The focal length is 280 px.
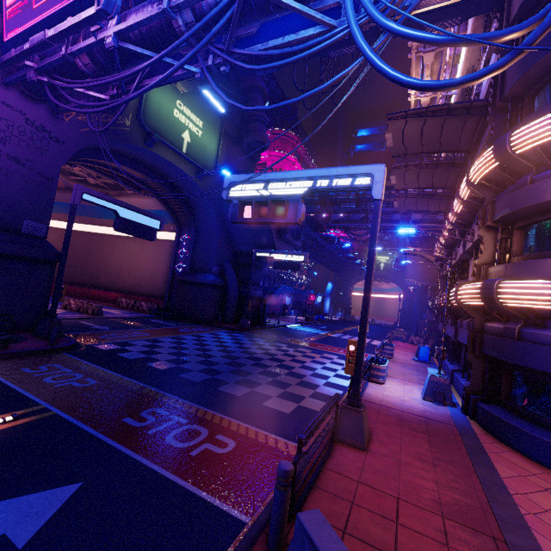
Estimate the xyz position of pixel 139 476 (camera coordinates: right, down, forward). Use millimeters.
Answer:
(-2424, 3594, 4926)

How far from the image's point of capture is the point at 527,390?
27.2 feet

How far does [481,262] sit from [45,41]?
666 inches

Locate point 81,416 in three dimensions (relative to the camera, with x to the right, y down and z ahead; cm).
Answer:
(-468, 339, 664)

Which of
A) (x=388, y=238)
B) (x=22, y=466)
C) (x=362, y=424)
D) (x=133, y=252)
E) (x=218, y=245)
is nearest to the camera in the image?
(x=22, y=466)

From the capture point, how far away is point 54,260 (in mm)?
13781

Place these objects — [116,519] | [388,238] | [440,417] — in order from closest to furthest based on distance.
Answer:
[116,519], [440,417], [388,238]

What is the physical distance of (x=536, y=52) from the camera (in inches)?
344

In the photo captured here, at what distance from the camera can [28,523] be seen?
3.76 meters

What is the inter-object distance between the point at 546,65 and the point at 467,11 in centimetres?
472

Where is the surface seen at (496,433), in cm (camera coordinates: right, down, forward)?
(664, 475, 829)

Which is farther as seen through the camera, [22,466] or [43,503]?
[22,466]

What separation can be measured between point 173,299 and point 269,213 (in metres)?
21.6

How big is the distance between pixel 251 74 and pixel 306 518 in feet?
62.9

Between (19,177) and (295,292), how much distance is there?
42.0m

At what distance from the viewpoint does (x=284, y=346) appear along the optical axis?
19.5 meters

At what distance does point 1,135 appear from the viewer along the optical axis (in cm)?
1213

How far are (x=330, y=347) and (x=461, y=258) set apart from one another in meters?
11.0

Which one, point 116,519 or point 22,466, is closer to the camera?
point 116,519

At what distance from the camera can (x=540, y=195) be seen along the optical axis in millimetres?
7992

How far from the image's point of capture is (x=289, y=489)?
12.2 ft

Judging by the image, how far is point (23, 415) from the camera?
6.34m

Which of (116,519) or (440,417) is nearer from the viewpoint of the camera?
(116,519)
